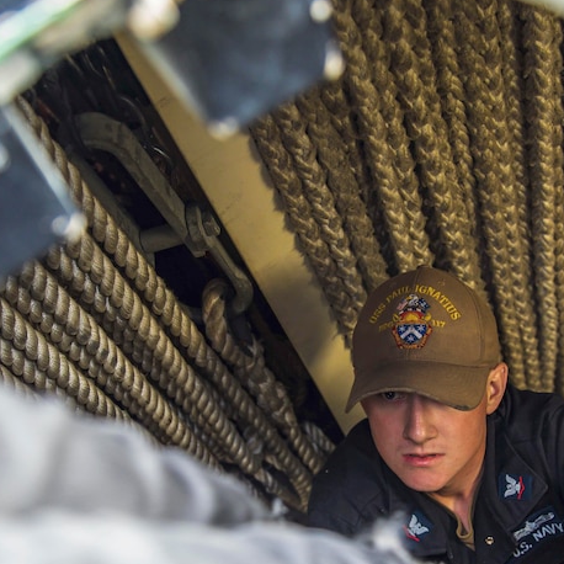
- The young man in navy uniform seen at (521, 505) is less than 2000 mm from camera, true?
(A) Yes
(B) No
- A
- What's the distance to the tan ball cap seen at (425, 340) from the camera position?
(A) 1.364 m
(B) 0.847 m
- A
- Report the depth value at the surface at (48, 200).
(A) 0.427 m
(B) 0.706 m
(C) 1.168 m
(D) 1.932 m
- B
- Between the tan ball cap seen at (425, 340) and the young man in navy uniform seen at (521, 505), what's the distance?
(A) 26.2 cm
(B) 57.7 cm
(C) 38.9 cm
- A
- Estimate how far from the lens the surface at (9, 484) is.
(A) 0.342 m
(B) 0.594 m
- B
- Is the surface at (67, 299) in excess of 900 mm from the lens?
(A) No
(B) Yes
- B
